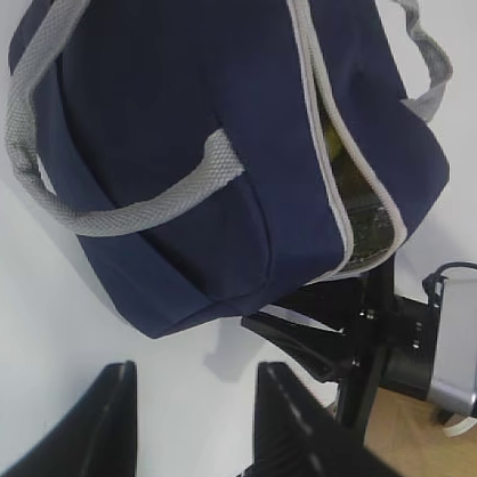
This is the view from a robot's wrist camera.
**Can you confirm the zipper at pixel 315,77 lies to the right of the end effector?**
Yep

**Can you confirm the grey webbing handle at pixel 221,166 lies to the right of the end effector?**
Yep

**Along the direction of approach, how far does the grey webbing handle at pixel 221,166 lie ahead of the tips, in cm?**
12.2 cm along the approach axis.

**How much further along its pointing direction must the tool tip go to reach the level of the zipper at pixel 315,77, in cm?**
18.4 cm ahead.

